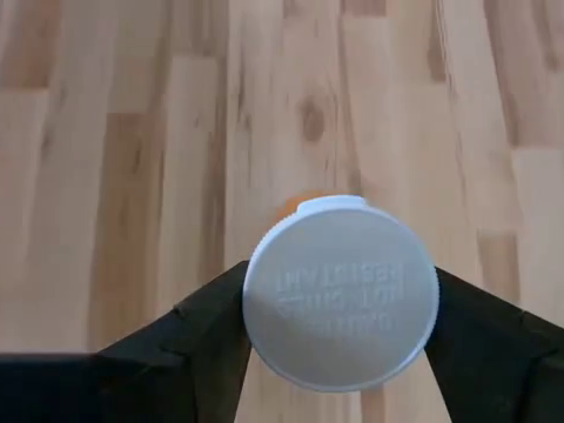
> please estimate depth for the white cap near [338, 291]
Reply in plain English.
Maybe 8.5 cm.
> If you measured straight from the white cap near [338, 291] to the spot at pixel [39, 275] with a ruler, what would you get? Reply in plain English.
Around 25.0 cm, point to point.
> Could you check if the spot at pixel [8, 368] is closer to the camera than 5.7 cm? True or false?
true
